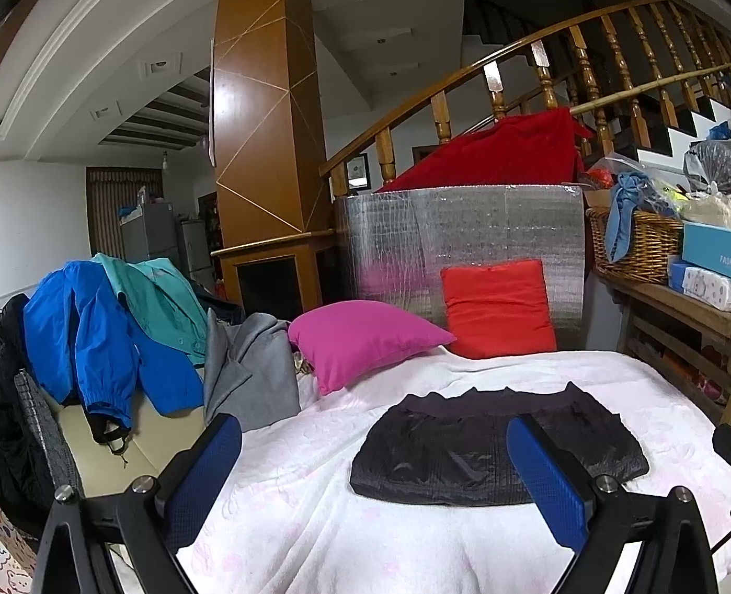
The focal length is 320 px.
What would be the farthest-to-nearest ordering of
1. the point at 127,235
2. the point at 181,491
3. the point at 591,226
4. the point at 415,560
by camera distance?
the point at 127,235 > the point at 591,226 > the point at 415,560 > the point at 181,491

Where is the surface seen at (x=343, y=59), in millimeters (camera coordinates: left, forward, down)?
(245, 2718, -2529)

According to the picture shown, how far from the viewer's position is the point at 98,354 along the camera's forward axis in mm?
442

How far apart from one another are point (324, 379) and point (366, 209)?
0.726 meters

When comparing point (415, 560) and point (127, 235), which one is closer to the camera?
point (415, 560)

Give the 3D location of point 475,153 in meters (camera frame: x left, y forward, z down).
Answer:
(-0.412, 1.096, -0.554)

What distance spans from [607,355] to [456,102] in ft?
12.709

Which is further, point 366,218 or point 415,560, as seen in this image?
point 366,218

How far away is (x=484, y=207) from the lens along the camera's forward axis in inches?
44.25

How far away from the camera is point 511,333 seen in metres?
0.993

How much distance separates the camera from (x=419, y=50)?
279.2 cm

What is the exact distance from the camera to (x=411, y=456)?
47.9 cm

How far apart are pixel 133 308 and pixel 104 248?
3562 mm

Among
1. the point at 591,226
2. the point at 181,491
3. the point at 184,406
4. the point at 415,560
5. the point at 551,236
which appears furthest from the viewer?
the point at 551,236

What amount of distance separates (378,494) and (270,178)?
41.09 inches

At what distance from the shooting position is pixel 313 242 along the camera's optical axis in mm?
1119

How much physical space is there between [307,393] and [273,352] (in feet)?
0.492

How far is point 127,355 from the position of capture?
0.511 m

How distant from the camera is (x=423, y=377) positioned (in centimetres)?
81.4

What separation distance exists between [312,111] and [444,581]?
1.517 m

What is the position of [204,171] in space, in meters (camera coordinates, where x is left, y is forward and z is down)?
(2.477, 4.276, -1.993)

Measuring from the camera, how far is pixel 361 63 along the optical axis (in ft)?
9.782
